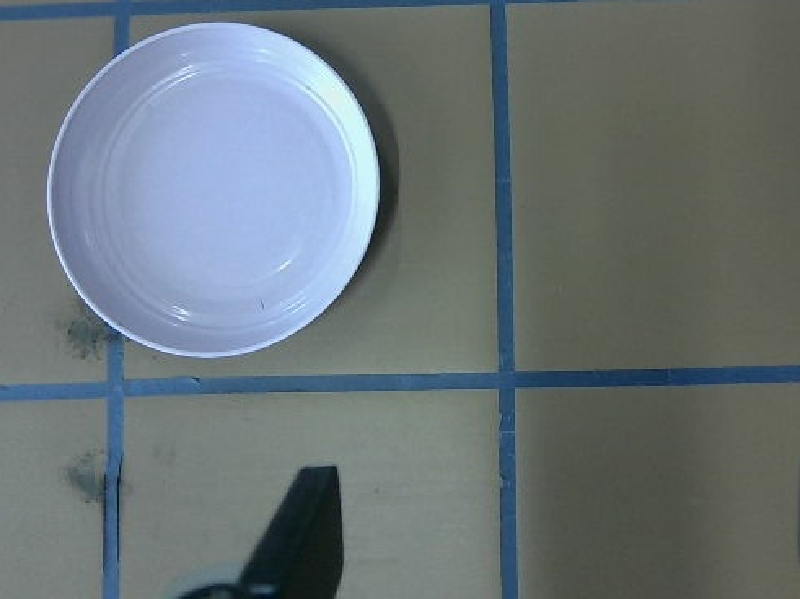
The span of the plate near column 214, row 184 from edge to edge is 20 cm.
